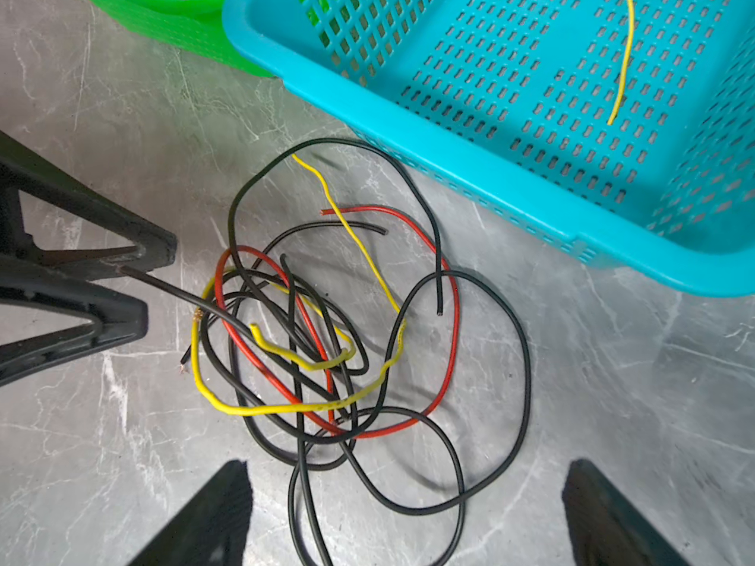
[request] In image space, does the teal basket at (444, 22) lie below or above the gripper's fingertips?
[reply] above
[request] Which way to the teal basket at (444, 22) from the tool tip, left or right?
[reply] right
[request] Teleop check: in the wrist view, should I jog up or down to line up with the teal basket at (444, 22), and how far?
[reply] 0.101 m up
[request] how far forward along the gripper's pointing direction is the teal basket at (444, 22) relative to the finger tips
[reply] approximately 0.293 m
